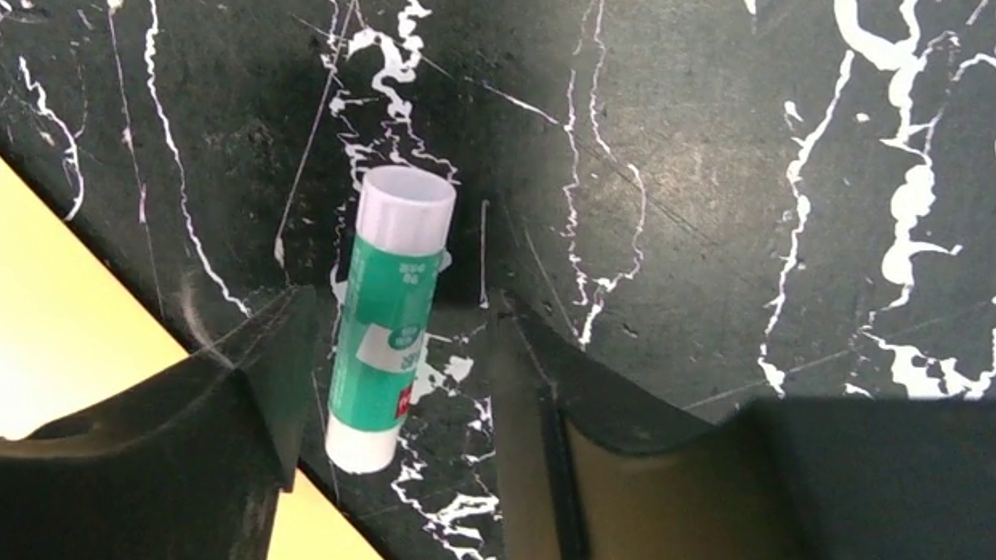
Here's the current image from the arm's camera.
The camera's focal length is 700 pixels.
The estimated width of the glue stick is 0.7 inches.
